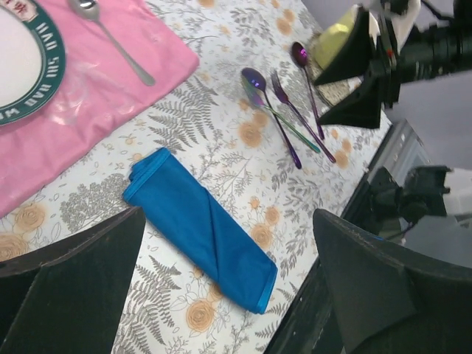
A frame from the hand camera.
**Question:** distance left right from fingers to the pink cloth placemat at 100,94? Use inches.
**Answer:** left 6.7 inches

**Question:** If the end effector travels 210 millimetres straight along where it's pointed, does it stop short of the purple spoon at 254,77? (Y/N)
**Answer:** Y

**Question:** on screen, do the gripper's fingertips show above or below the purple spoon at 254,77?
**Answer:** below

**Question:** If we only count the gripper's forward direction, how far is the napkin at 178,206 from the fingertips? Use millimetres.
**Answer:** 137 millimetres

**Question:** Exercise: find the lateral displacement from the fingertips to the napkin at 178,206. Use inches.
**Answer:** left 2.7 inches

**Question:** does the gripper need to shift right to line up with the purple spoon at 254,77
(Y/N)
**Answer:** Y

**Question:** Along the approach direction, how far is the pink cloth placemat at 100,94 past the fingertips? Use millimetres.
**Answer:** 242 millimetres

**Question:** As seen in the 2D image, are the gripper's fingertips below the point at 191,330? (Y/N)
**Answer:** N

